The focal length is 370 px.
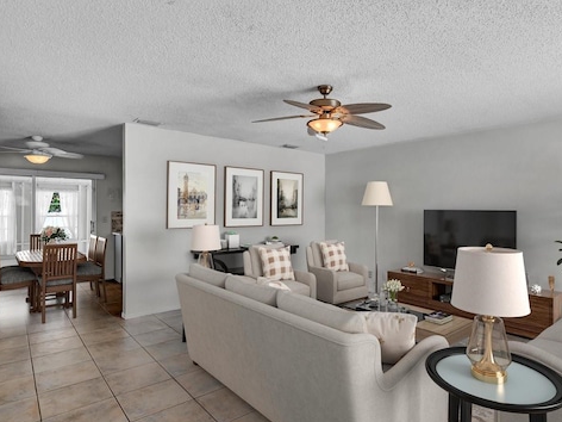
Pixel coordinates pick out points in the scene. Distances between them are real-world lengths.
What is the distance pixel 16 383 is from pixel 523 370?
3560 millimetres

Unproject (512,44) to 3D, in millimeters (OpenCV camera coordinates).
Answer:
(1509, -1082, 2233)

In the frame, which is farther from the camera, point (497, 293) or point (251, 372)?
point (251, 372)

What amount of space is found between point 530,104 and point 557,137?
86 centimetres

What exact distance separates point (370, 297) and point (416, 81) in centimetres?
236

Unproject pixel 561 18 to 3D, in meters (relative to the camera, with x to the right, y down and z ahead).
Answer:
(1.57, -1.08, 1.89)

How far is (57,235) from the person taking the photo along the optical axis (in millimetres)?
5946

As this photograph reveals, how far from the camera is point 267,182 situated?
623cm

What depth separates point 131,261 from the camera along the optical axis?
15.9ft

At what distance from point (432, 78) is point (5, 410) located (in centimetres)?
394

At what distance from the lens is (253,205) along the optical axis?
603 cm

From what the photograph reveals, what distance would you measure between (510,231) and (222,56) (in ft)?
12.4

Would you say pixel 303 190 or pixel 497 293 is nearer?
pixel 497 293

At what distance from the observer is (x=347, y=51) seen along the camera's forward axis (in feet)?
8.05

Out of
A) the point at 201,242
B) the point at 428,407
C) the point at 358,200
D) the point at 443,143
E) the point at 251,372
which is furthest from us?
the point at 358,200

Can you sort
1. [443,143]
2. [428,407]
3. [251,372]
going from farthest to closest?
[443,143]
[251,372]
[428,407]

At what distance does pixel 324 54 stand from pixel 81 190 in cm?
656

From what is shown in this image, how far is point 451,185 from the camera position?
197 inches

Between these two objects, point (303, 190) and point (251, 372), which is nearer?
point (251, 372)

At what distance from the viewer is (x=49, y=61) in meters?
2.85

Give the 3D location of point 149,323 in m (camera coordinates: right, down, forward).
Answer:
(-1.54, 1.33, 4.58)

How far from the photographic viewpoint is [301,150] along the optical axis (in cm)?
667

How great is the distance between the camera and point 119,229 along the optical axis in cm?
753
